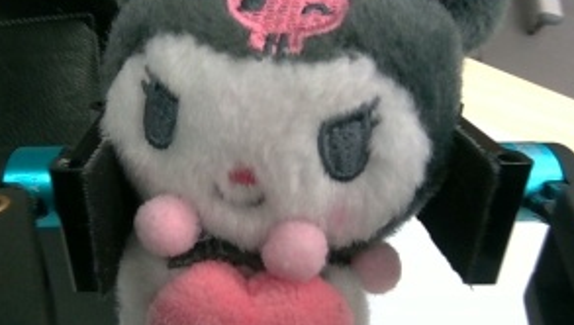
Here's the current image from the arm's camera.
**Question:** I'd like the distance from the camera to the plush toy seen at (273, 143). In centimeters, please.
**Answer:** The depth is 7.2 cm.

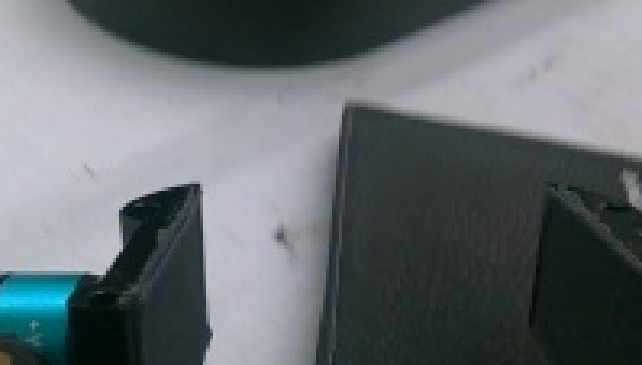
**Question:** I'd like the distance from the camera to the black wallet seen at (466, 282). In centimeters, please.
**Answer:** The depth is 16.6 cm.

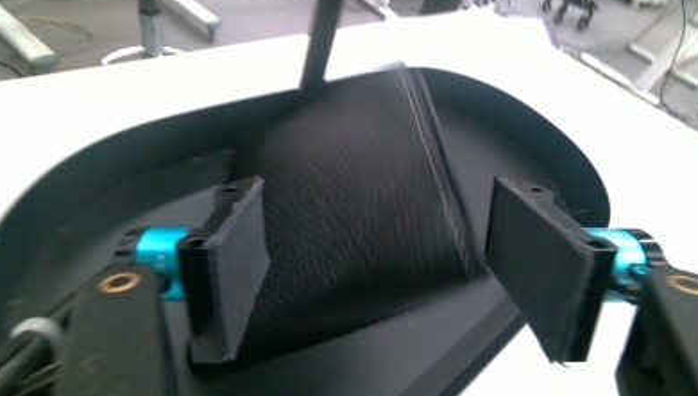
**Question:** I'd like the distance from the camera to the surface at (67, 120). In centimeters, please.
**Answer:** The depth is 19.5 cm.

